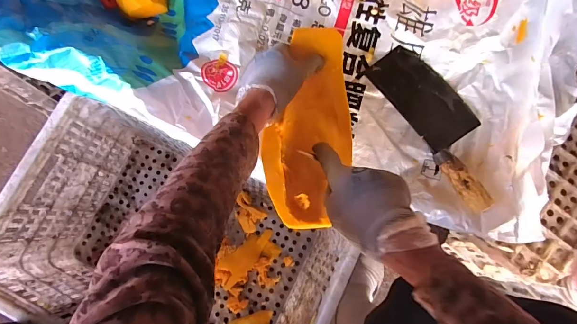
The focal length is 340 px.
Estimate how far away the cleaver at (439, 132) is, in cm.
50.8
